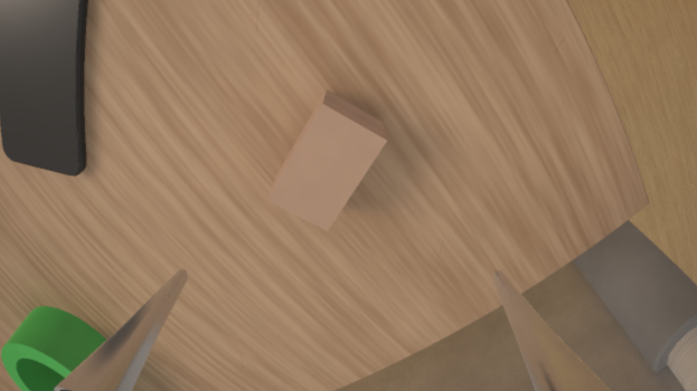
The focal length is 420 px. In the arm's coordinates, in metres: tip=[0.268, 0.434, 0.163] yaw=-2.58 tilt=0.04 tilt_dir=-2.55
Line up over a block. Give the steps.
Block: pixel (328, 161)
Going straight down, the gripper lands at: (340, 181)
Error right in the picture ≈ -0.005 m
Error up in the picture ≈ 0.010 m
Picture right, in the arm's axes = (cos(yaw), sin(yaw)) = (cos(-2.58), sin(-2.58)) = (-0.846, -0.533)
Picture up, in the arm's axes = (-sin(yaw), cos(yaw)) = (0.533, -0.846)
Move = error right × picture right + error up × picture up = -0.005 × (-0.846, -0.533) + 0.010 × (0.533, -0.846) = (0.010, -0.006) m
Goal = tip + move = (0.268, 0.434) + (0.010, -0.006) = (0.278, 0.428) m
Distance to move = √(0.010² + (-0.006)²) = 0.012 m
Lined up to begin with (within 0.02 m)? 0.012 < 0.02, so yes
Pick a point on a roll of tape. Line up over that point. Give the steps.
Roll of tape: pixel (49, 346)
Going straight down, the gripper lands at: (340, 181)
Error right in the picture ≈ -0.227 m
Error up in the picture ≈ -0.130 m
Picture right, in the arm's axes = (cos(yaw), sin(yaw)) = (cos(-2.58), sin(-2.58)) = (-0.846, -0.533)
Picture up, in the arm's axes = (-sin(yaw), cos(yaw)) = (0.533, -0.846)
Move = error right × picture right + error up × picture up = -0.227 × (-0.846, -0.533) + (-0.130) × (0.533, -0.846) = (0.123, 0.231) m
Goal = tip + move = (0.268, 0.434) + (0.123, 0.231) = (0.391, 0.665) m
Distance to move = √(0.123² + 0.231²) = 0.262 m
Lined up to begin with (within 0.02 m)? 0.262 ≥ 0.02, so no
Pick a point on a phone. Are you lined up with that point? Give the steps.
Phone: pixel (44, 43)
Going straight down, the gripper lands at: (340, 181)
Error right in the picture ≈ -0.170 m
Error up in the picture ≈ 0.077 m
Picture right, in the arm's axes = (cos(yaw), sin(yaw)) = (cos(-2.58), sin(-2.58)) = (-0.846, -0.533)
Picture up, in the arm's axes = (-sin(yaw), cos(yaw)) = (0.533, -0.846)
Move = error right × picture right + error up × picture up = -0.170 × (-0.846, -0.533) + 0.077 × (0.533, -0.846) = (0.185, 0.025) m
Goal = tip + move = (0.268, 0.434) + (0.185, 0.025) = (0.453, 0.459) m
Distance to move = √(0.185² + 0.025²) = 0.187 m
Lined up (within 0.02 m)? 0.187 ≥ 0.02, so no
